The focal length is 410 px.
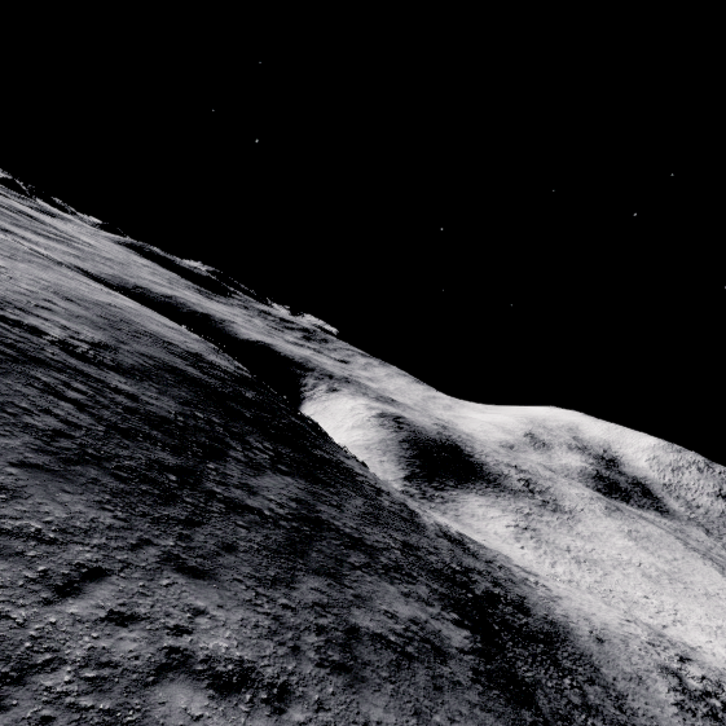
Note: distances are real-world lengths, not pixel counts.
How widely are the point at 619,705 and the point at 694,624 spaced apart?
44.7 metres

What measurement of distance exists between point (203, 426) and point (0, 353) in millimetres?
7541

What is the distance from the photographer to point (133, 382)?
17.0 metres

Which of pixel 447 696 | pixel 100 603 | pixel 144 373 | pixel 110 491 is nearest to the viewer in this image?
pixel 100 603

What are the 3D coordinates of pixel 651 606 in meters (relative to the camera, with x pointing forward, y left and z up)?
(54.04, -36.15, -30.63)

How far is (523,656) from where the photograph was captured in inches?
744

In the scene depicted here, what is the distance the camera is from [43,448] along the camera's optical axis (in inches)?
378

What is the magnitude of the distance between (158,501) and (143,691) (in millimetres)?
5343

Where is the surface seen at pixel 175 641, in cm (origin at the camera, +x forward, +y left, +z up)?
(726, 333, -493)

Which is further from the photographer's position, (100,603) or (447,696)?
(447,696)

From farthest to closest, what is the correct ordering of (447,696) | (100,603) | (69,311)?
(69,311) > (447,696) > (100,603)

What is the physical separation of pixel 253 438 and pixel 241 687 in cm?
1384

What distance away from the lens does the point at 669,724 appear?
2177 cm

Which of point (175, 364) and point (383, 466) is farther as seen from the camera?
point (383, 466)

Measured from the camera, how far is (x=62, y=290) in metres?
23.2

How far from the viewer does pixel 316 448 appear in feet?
88.3

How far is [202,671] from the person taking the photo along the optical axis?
708 cm

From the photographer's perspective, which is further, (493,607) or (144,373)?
(493,607)

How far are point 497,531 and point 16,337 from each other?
68.7 meters

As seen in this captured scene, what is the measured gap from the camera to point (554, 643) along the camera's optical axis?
22926 mm

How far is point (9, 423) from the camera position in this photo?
962 cm

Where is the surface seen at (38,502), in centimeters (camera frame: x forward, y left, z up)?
(800, 647, -278)

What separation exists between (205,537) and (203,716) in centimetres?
478
